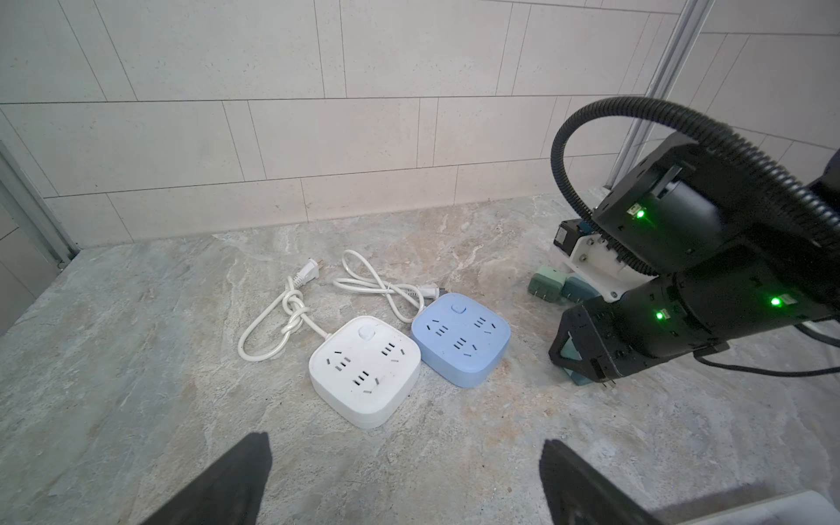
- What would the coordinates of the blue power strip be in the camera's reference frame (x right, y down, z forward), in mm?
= (64, 61, 331)
